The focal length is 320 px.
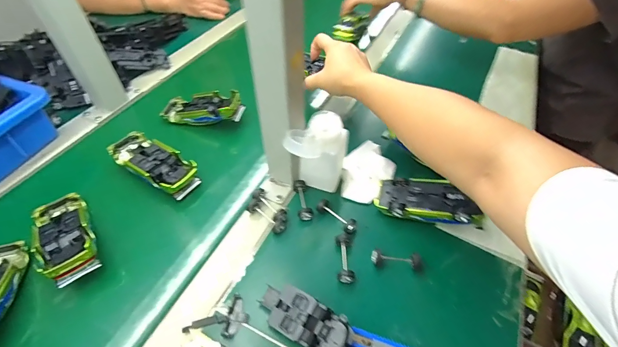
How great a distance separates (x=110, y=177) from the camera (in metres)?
0.546

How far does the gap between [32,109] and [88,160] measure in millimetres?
118

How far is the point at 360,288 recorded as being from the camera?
36.4 cm

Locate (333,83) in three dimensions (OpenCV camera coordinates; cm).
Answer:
(3.6, -13.1, 46.2)

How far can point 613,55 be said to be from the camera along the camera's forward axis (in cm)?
60.6

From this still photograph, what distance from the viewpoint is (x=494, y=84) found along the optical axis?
2.017 feet

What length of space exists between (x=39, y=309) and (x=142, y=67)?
1.376ft

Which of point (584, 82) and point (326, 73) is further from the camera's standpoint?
point (584, 82)

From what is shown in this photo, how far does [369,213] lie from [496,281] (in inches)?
6.50

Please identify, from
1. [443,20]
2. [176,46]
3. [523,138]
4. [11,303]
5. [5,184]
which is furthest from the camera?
[176,46]

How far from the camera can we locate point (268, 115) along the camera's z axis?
360mm

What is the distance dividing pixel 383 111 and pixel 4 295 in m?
0.454

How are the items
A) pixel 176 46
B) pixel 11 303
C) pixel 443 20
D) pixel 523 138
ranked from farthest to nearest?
1. pixel 176 46
2. pixel 443 20
3. pixel 11 303
4. pixel 523 138

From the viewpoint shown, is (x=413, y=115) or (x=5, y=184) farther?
(x=5, y=184)

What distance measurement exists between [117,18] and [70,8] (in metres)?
0.406

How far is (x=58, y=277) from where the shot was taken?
0.339 metres

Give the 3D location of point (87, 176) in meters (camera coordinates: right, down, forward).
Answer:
(-0.364, 0.005, 0.534)

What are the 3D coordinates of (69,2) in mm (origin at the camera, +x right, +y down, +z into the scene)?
(-315, -225, 427)

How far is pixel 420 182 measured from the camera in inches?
16.53

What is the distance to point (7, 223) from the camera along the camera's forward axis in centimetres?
45.7

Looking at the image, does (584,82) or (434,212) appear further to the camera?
(584,82)

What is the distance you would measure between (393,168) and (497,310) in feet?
0.702

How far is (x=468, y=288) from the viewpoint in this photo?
366mm
